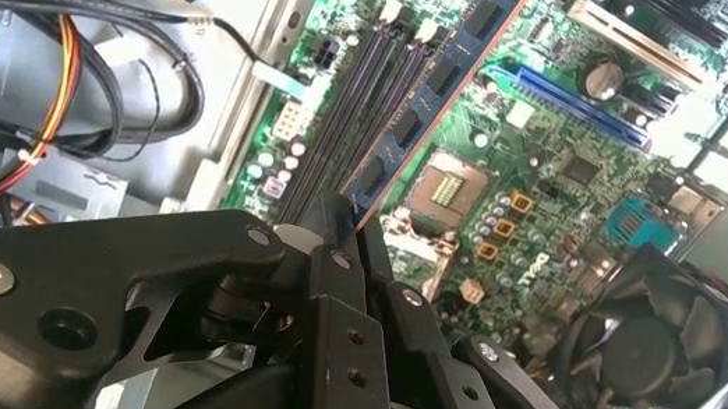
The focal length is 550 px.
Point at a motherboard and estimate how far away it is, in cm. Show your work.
Location: (550, 170)
Edges: (311, 14), (675, 190)
Size in the image = sqrt((675 - 311)^2 + (190 - 14)^2) = 404 px
True size ≈ 23.3 cm
Depth = focal length * true size / size in the image = 550 * 23.3 / 404 = 31.7 cm
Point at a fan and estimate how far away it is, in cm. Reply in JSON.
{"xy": [639, 362], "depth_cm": 27.5}
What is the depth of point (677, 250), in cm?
31.9
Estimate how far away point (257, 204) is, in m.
0.337
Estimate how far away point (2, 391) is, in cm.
6.3
